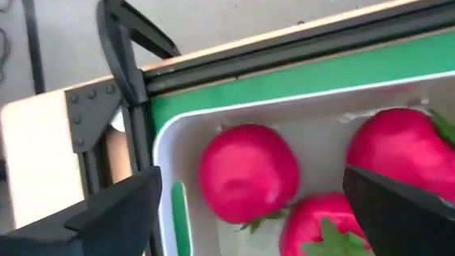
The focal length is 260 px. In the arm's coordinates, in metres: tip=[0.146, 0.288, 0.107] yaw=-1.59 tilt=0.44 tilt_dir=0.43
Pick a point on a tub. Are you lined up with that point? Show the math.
Tub: pixel (180, 158)
Spot straight below the gripper: (262, 173)
Offset right in the picture ≈ -0.053 m
Offset up in the picture ≈ 0.008 m
Picture right, in the arm's axes = (cos(yaw), sin(yaw)) = (cos(-1.59), sin(-1.59)) = (-0.019, -1.000)
Picture up, in the arm's axes = (-sin(yaw), cos(yaw)) = (1.000, -0.019)
Move = offset right · picture right + offset up · picture up = -0.053 · (-0.019, -1.000) + 0.008 · (1.000, -0.019) = (0.009, 0.053) m
Goal = tip + move = (0.146, 0.288) + (0.009, 0.053) = (0.155, 0.341) m
Length of the move = √(0.009² + 0.053²) = 0.054 m
Lined up (within 0.02 m)? 0.054 ≥ 0.02, so no
